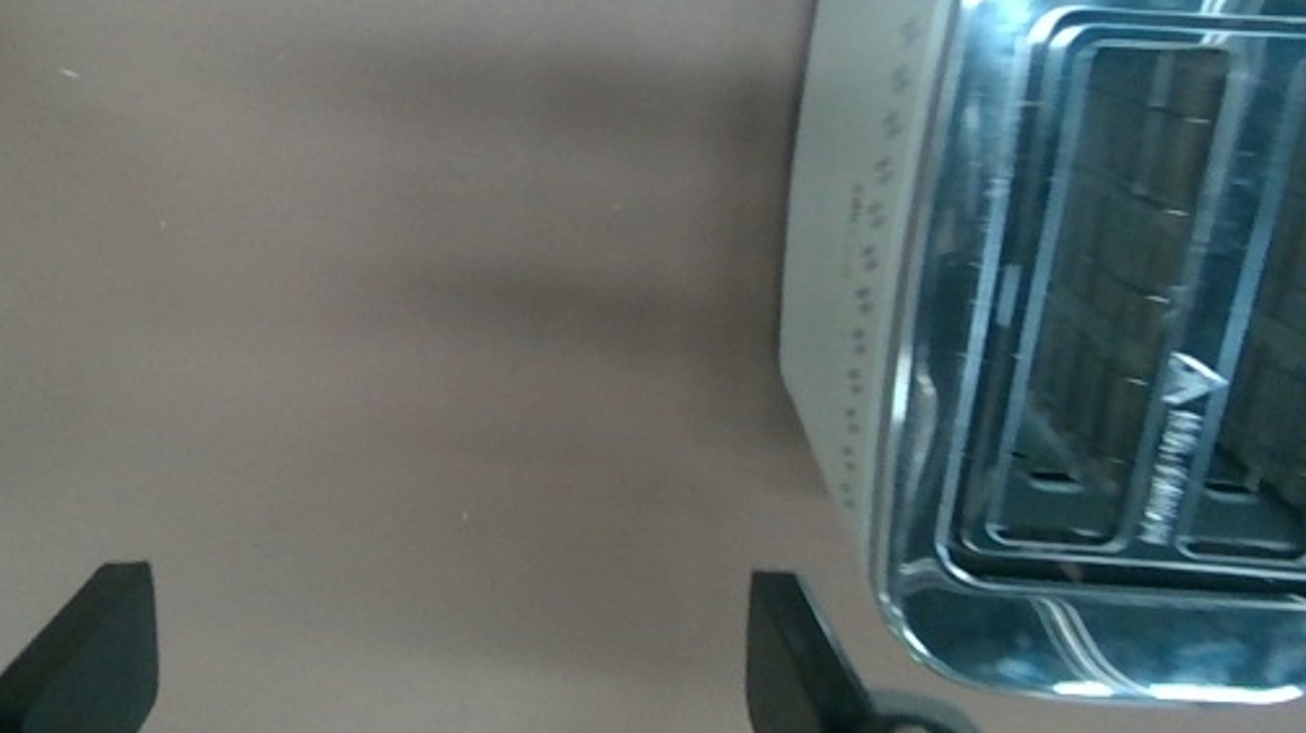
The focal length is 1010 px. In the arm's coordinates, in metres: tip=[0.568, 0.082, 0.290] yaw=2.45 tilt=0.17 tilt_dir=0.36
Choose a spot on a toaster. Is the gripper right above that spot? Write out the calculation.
Toaster: pixel (1093, 305)
Going straight down, the gripper lands at: (550, 189)
Error right in the picture ≈ 0.166 m
Error up in the picture ≈ 0.001 m
Picture right, in the arm's axes = (cos(yaw), sin(yaw)) = (cos(2.45), sin(2.45)) = (-0.770, 0.638)
Picture up, in the arm's axes = (-sin(yaw), cos(yaw)) = (-0.638, -0.770)
Move = error right × picture right + error up × picture up = 0.166 × (-0.770, 0.638) + 0.001 × (-0.638, -0.770) = (-0.128, 0.105) m
Goal = tip + move = (0.568, 0.082) + (-0.128, 0.105) = (0.440, 0.187) m
Distance to move = √((-0.128)² + 0.105²) = 0.166 m
Lined up (within 0.02 m)? 0.166 ≥ 0.02, so no
